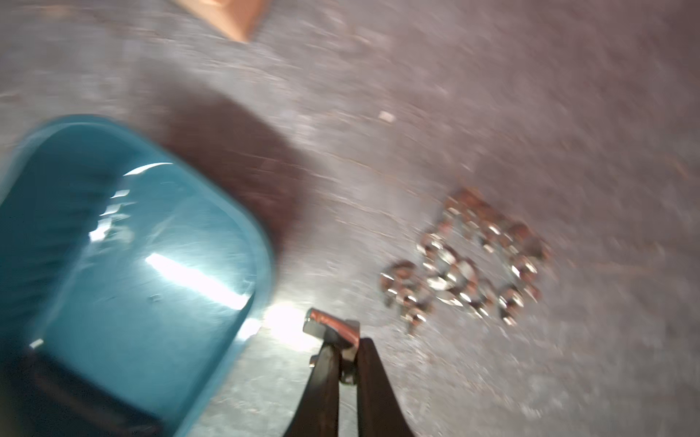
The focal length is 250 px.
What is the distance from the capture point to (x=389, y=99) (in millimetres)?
209

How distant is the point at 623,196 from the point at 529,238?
89 millimetres

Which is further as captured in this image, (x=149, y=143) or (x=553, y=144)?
(x=553, y=144)

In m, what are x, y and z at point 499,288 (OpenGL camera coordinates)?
(0.137, -0.062, -0.219)

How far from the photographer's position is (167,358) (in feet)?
0.72

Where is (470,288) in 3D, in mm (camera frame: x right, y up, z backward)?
(111, -61, -218)

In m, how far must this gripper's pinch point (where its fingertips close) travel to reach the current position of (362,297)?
0.12

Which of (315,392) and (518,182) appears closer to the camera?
(315,392)

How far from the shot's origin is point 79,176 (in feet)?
0.58

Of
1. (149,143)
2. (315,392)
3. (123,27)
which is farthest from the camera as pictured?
(123,27)

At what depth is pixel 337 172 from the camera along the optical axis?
0.698 feet

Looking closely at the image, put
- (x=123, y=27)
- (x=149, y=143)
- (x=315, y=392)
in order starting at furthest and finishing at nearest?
1. (x=123, y=27)
2. (x=149, y=143)
3. (x=315, y=392)

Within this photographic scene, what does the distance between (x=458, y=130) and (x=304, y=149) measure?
13.2 cm

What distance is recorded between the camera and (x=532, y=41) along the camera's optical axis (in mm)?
209

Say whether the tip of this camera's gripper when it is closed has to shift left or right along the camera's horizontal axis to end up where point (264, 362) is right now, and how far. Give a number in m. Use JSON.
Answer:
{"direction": "left", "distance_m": 0.073}

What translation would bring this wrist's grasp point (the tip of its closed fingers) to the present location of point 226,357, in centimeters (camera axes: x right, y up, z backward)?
(-7.6, -3.4, -6.1)

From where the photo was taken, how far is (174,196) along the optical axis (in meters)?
0.21

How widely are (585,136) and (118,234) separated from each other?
0.41m

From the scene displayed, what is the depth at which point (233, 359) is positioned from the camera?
15.7cm

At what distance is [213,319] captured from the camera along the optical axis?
216mm

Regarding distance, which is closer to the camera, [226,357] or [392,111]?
[226,357]

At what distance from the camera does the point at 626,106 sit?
210mm

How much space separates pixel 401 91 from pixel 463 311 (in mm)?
189

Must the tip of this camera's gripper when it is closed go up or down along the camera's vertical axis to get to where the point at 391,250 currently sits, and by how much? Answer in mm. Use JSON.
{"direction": "up", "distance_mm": 22}

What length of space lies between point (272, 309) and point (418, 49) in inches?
9.57

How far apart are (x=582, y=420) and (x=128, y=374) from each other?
421 mm

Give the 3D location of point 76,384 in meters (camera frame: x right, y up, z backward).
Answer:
(-0.236, -0.138, -0.214)
